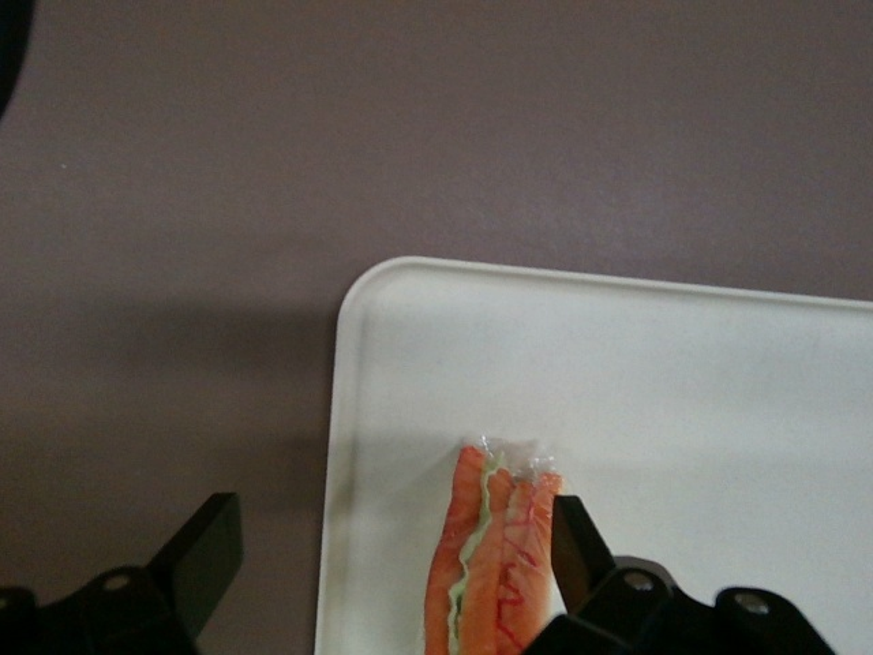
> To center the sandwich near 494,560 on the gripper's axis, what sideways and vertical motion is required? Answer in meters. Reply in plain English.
To line the gripper up with the sandwich near 494,560 in its own frame, it should move 0.033 m right and 0.041 m down.
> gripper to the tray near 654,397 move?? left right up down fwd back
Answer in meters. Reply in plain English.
Should be 0.118 m right, 0.005 m up and 0.098 m forward.
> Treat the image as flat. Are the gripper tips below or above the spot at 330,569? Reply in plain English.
The gripper tips appear above the spot at 330,569 in the image.
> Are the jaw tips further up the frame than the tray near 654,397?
No.
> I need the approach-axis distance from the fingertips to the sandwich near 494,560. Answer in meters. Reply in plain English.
Roughly 0.034 m ahead of the tips.
